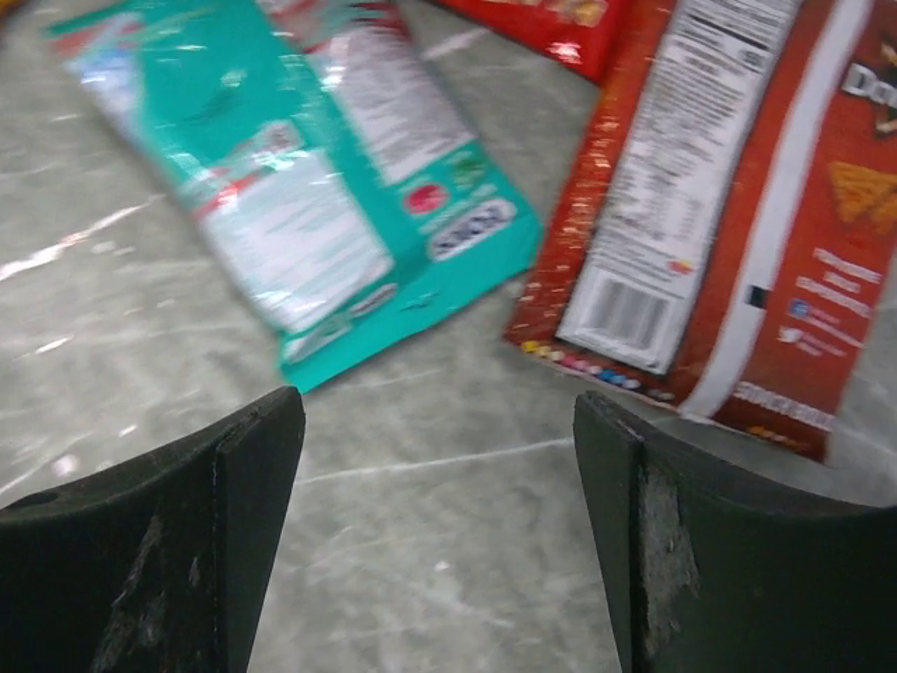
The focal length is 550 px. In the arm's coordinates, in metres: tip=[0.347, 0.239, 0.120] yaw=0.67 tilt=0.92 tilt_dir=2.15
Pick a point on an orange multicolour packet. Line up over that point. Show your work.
Orange multicolour packet: at (708, 276)
Spot straight below the gripper: (424, 376)
Error right in the picture ~ 0.131 m
Error up in the picture ~ 0.048 m
Picture right, in the arm's axes = (cos(yaw), sin(yaw)) = (cos(0.67), sin(0.67)) = (0.784, 0.621)
Picture up, in the arm's axes = (-sin(yaw), cos(yaw)) = (-0.621, 0.784)
Move = error right * picture right + error up * picture up = 0.131 * (0.784, 0.621) + 0.048 * (-0.621, 0.784) = (0.073, 0.119) m
New position = tip + move = (0.347, 0.239) + (0.073, 0.119) = (0.420, 0.358) m
Distance to move = sqrt(0.073**2 + 0.119**2) = 0.140 m
Lined up before moving (within 0.02 m)? 0.140 >= 0.02, so no
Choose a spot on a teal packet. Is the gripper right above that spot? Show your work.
Teal packet: at (341, 188)
Spot straight below the gripper: (424, 376)
Error right in the picture ~ -0.036 m
Error up in the picture ~ 0.077 m
Picture right, in the arm's axes = (cos(yaw), sin(yaw)) = (cos(0.67), sin(0.67)) = (0.784, 0.621)
Picture up, in the arm's axes = (-sin(yaw), cos(yaw)) = (-0.621, 0.784)
Move = error right * picture right + error up * picture up = -0.036 * (0.784, 0.621) + 0.077 * (-0.621, 0.784) = (-0.076, 0.038) m
New position = tip + move = (0.347, 0.239) + (-0.076, 0.038) = (0.271, 0.277) m
Distance to move = sqrt((-0.076)**2 + 0.038**2) = 0.085 m
Lined up (within 0.02 m)? 0.085 >= 0.02, so no
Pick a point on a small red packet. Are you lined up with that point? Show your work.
Small red packet: at (575, 31)
Spot straight below the gripper: (424, 376)
Error right in the picture ~ 0.067 m
Error up in the picture ~ 0.161 m
Picture right, in the arm's axes = (cos(yaw), sin(yaw)) = (cos(0.67), sin(0.67)) = (0.784, 0.621)
Picture up, in the arm's axes = (-sin(yaw), cos(yaw)) = (-0.621, 0.784)
Move = error right * picture right + error up * picture up = 0.067 * (0.784, 0.621) + 0.161 * (-0.621, 0.784) = (-0.047, 0.168) m
New position = tip + move = (0.347, 0.239) + (-0.047, 0.168) = (0.300, 0.407) m
Distance to move = sqrt((-0.047)**2 + 0.168**2) = 0.174 m
Lined up (within 0.02 m)? 0.174 >= 0.02, so no
